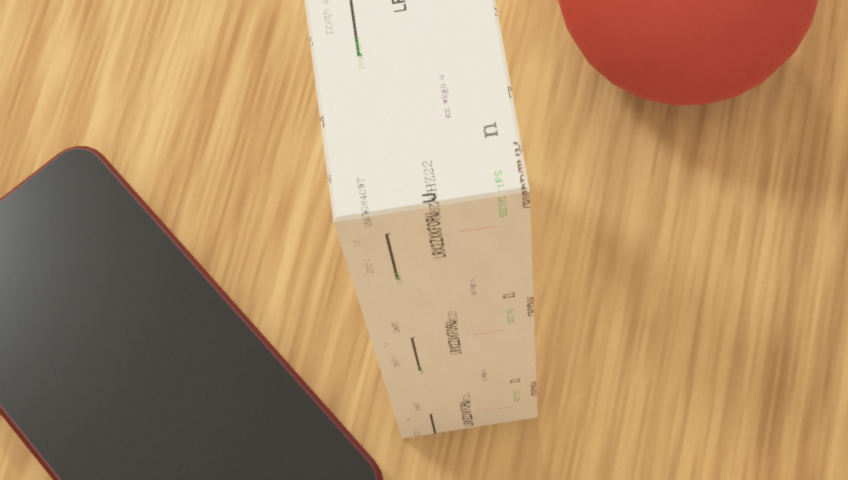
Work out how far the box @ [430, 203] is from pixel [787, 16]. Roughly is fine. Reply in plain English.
Measured in 3D, the distance from the box @ [430, 203] to pixel [787, 16] is 188 millimeters.
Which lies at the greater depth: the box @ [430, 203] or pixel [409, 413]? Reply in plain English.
Of the two, the box @ [430, 203] and pixel [409, 413], the farther is pixel [409, 413].
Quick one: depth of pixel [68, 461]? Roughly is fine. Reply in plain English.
From the viewpoint of this photo, pixel [68, 461] is 512 millimeters away.
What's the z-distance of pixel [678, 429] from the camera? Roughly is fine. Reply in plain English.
Pixel [678, 429] lies at roughly 511 millimeters from the camera.
